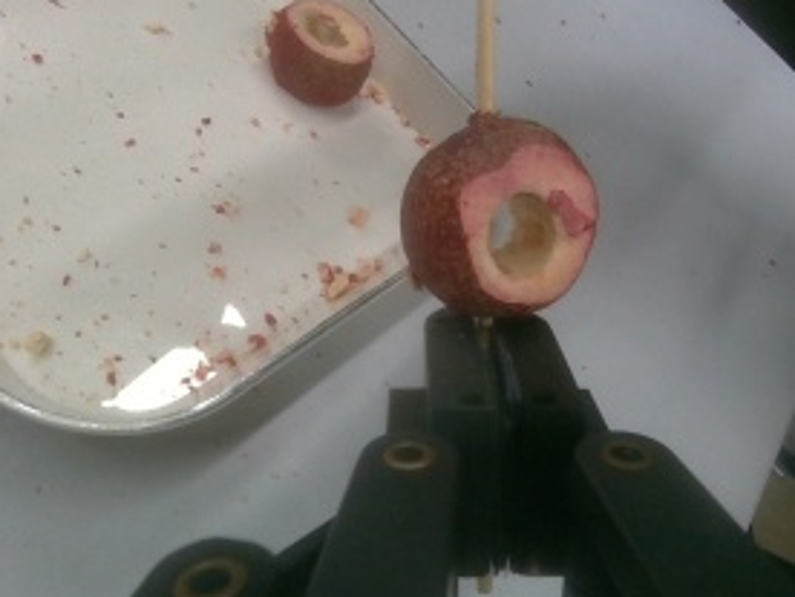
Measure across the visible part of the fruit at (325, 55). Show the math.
True size ≈ 3.1 cm
Edge pixels: (268, 26), (368, 77)
Apparent size = √((368 − 268)² + (77 − 26)²) = 112 px
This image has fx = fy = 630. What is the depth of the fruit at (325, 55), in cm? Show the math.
Distance = focal length × true size / apparent size = 630 × 3.1 / 112 = 17.4 cm
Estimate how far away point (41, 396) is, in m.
0.115
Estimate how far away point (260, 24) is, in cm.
19.3
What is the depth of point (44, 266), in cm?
12.7
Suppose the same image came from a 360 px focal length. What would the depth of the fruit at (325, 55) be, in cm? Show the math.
Distance = focal length × true size / apparent size = 360 × 3.1 / 112 = 10.0 cm
